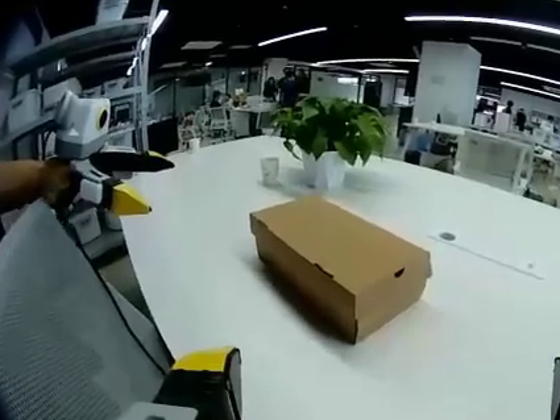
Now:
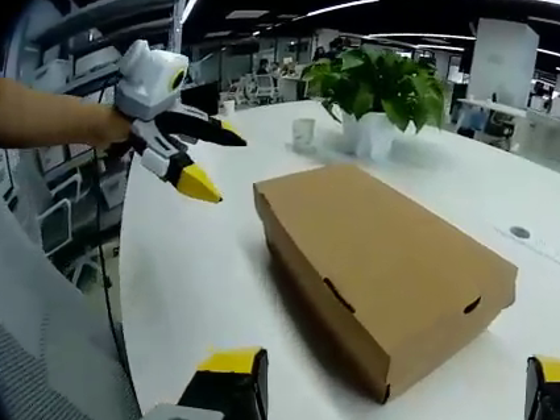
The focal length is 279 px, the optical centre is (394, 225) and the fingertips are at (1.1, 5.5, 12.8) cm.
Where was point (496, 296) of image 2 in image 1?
[418, 271]
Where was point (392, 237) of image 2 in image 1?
[349, 239]
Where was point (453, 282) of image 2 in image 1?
[387, 259]
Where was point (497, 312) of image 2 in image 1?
[424, 283]
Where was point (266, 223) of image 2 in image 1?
[260, 240]
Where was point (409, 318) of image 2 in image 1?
[364, 278]
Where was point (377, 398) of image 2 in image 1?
[349, 339]
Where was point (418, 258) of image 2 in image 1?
[366, 250]
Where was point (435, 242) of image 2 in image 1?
[376, 241]
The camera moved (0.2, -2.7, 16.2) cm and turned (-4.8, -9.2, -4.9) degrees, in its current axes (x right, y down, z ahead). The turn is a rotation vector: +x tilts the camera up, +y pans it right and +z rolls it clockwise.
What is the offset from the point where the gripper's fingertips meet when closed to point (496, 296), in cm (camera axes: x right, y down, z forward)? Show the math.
Match in image 1: (418, 271)
Lens distortion: too large to triangulate
Estimated depth ≈ 22.4 cm
Right of the camera ≈ 8.7 cm
Down from the camera ≈ 6.1 cm
Offset = (right, down, depth) - fingertips = (8.7, 6.1, 22.4) - (1.1, 5.5, 12.8) = (7.6, 0.6, 9.6) cm
Would the fingertips close on that exact spot? no
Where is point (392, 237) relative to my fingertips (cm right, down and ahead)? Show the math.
Match in image 1: (349, 239)
Lens distortion: small
Without the rotation = (349, 239) rotated by (4.8, 9.2, 4.9) degrees = (394, 214)
Parallax in y = 214 - 237 = -23 px
Pixels from centre = 214 - 225 = -11 px
Depth = (focal length * move down - pixels from centre * move ahead) / parallax = (279 * (-2.7) - (-11) * 16.2) / (-23) = (-753.3 - (-178.2)) / (-23) = -575.1 / (-23) = 25.0 cm
Right of the camera = (x - centre x) * depth / focal length = (392 - 394) * 25.0 / 279 = -0.2 cm
Down from the camera = (y - centre y) * depth / focal length = (237 - 225) * 25.0 / 279 = 1.1 cm
Offset = (right, down, depth) - fingertips = (-0.2, 1.1, 25.0) - (1.1, 5.5, 12.8) = (-1.3, -4.4, 12.2) cm
Would the fingertips close on that exact spot? no
